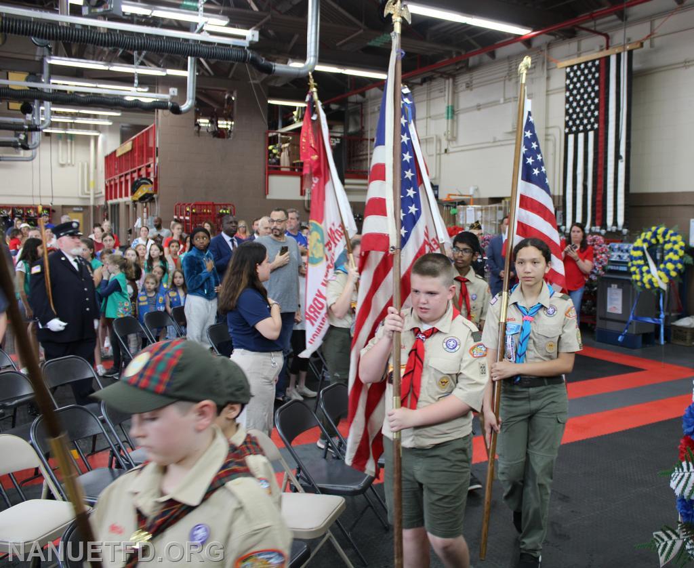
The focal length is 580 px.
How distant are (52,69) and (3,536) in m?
15.6

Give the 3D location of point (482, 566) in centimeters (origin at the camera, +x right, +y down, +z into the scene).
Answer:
(73, 151, 311)

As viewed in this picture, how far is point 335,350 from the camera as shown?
4906 mm

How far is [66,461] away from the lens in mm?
979

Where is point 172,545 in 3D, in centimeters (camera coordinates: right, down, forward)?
(-37, 56, 125)

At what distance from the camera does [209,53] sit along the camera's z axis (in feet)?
20.4

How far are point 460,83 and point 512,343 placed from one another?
12.9 meters

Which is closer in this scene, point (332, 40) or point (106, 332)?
point (106, 332)

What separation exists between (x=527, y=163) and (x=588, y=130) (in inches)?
318

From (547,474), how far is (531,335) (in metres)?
0.73

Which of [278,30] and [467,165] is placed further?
[467,165]

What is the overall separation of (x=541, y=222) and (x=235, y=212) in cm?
1293

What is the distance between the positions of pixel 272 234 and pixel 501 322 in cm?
332

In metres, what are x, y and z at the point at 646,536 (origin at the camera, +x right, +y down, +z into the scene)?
(1.77, 1.49, 3.44)

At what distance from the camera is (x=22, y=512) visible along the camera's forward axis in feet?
9.08

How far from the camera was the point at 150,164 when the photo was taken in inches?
629

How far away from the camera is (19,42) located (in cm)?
1012

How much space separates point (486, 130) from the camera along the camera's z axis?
45.4 feet

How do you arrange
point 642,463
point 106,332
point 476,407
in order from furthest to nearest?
1. point 106,332
2. point 642,463
3. point 476,407

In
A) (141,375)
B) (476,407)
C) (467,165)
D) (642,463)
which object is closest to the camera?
(141,375)

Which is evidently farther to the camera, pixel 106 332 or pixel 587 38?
pixel 587 38

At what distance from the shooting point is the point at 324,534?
9.61 feet

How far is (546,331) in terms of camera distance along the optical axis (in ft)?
10.0
